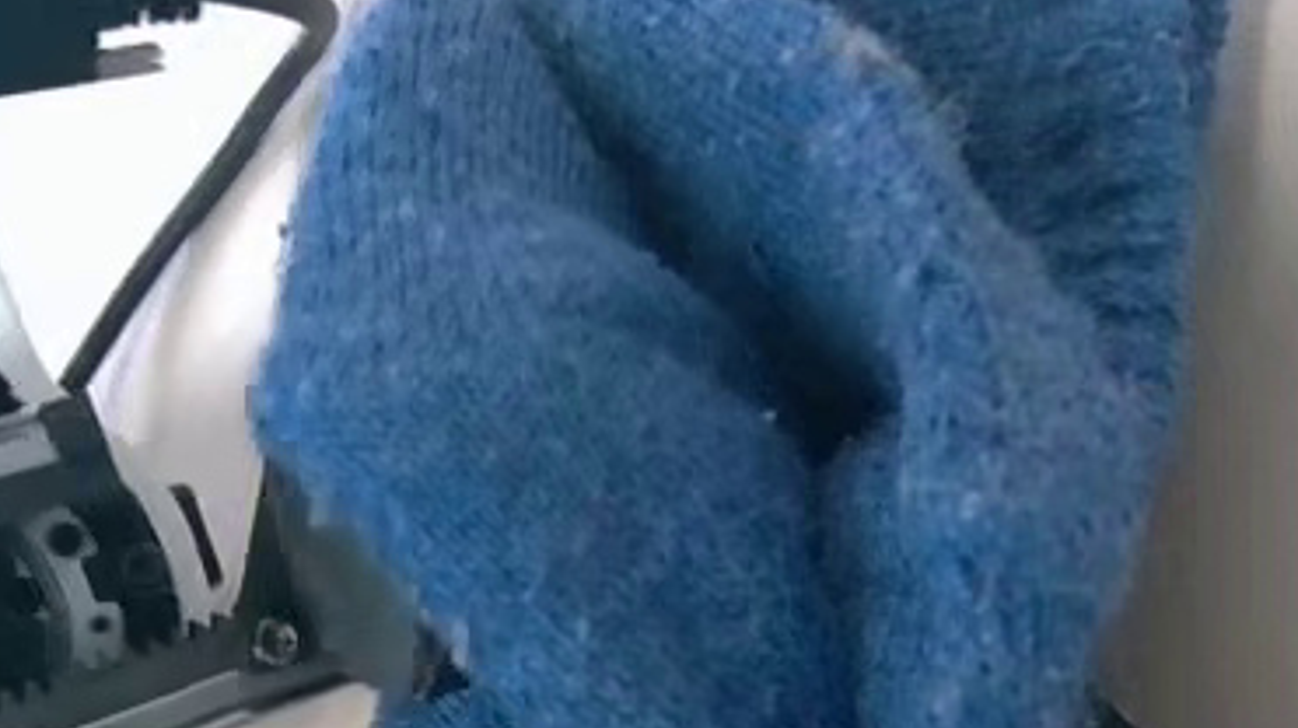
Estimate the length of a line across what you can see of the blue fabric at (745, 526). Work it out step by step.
Real size ~ 4.4 cm
Opposite edges: (255, 411), (1110, 613)
Size in pixels = sqrt((1110 - 255)**2 + (613 - 411)**2) = 879 px
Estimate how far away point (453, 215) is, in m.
0.073
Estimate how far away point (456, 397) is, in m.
0.067
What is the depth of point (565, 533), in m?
0.066
